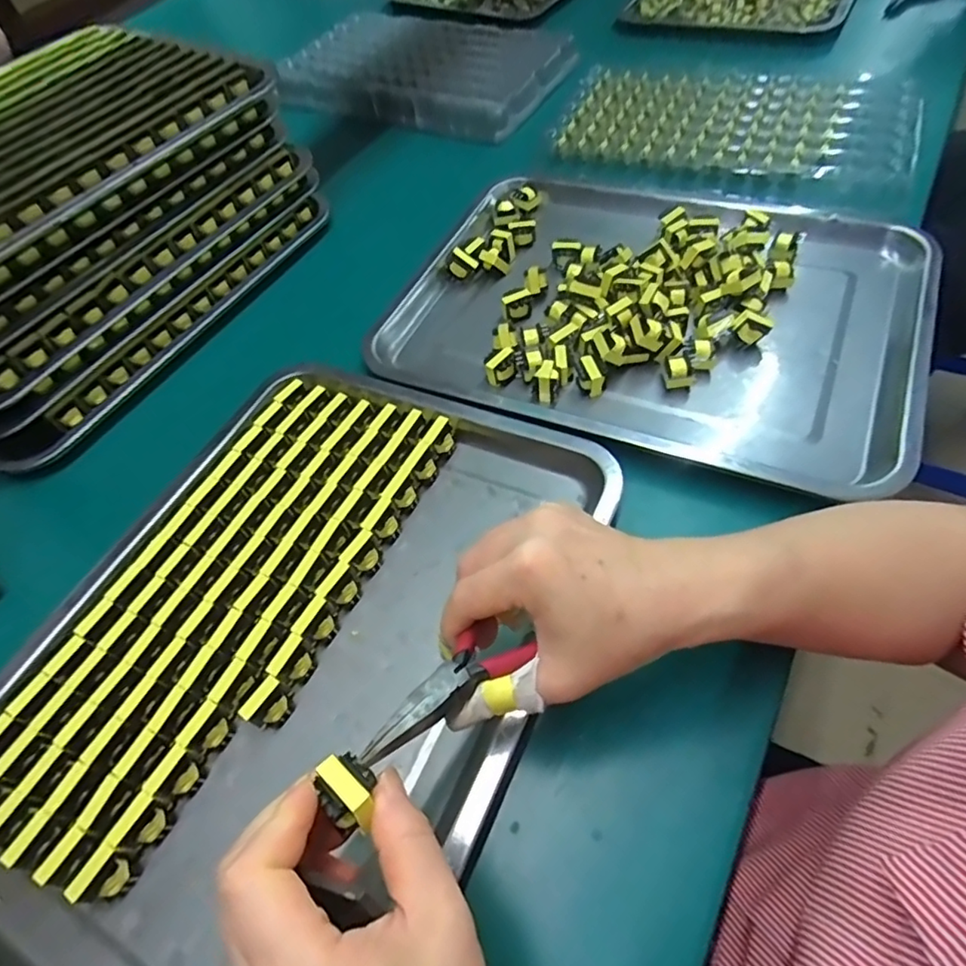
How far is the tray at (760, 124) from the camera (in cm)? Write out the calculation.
Edge pixels: (559, 122), (920, 136)
Actual span ≈ 37.3 cm
Apparent span = √((920 − 559)² + (136 − 122)²) = 361 px
Focal length ≈ 590 px
Distance from the camera = focal length × actual span / apparent span = 590 × 37.3 / 361 = 61.0 cm
